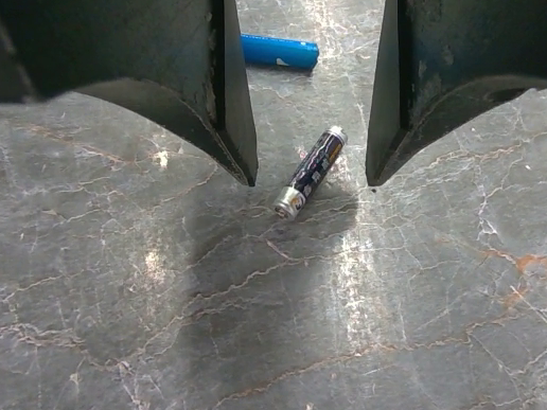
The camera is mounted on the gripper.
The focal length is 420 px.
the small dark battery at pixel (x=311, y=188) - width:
1 centimetre
